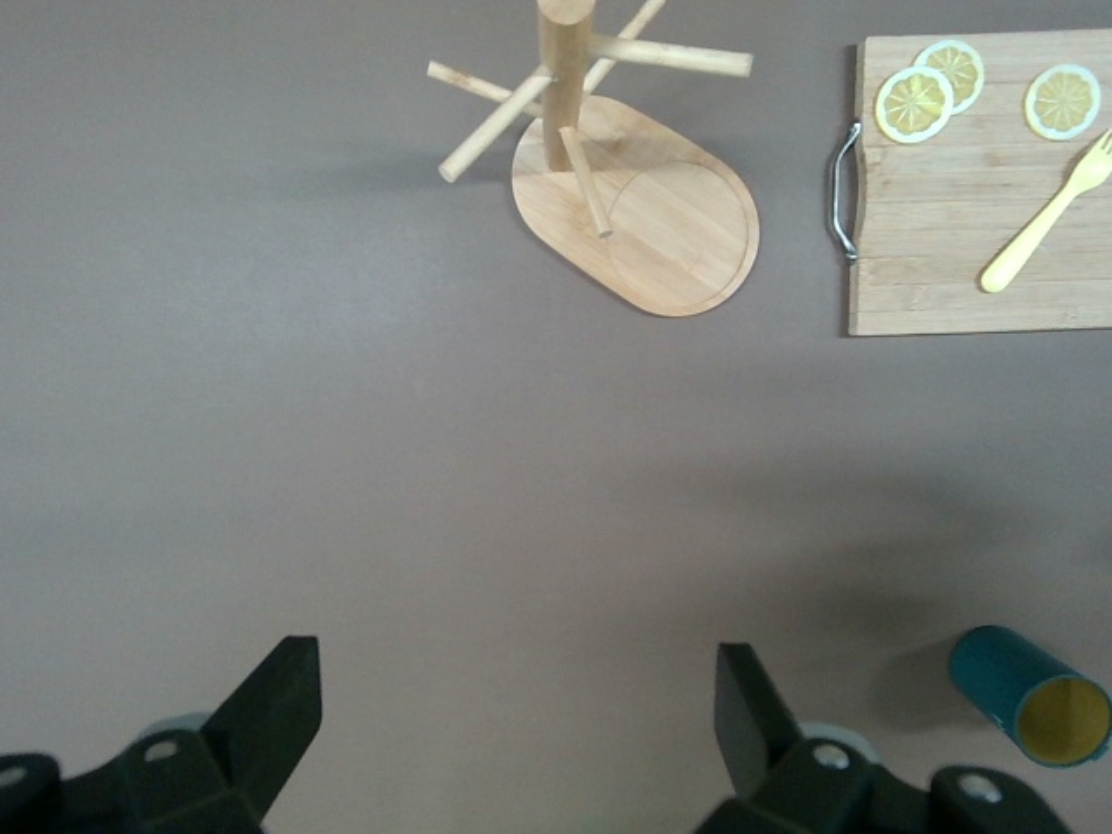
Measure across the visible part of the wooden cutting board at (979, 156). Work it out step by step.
True size: about 23.7 cm
Edges: (979, 35), (979, 330)
Size in the image = 330 - 35 = 295 px
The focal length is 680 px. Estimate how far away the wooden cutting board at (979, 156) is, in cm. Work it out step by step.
Depth = focal length * true size / size in the image = 680 * 23.7 / 295 = 54.6 cm
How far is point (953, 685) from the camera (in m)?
0.642
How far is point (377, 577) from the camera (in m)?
0.615
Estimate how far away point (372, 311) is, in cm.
58.0
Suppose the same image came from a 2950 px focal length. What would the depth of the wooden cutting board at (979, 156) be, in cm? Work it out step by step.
Depth = focal length * true size / size in the image = 2950 * 23.7 / 295 = 237.0 cm
